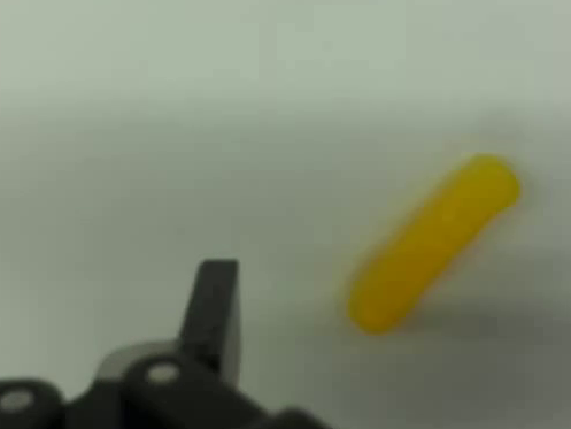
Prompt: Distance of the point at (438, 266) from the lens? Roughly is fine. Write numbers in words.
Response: Twenty centimetres

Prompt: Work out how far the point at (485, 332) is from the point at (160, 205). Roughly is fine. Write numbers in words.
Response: Nine centimetres

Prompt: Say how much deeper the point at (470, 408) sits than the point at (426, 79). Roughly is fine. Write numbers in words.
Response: Three centimetres

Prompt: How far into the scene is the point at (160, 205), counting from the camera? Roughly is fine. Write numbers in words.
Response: Twenty centimetres

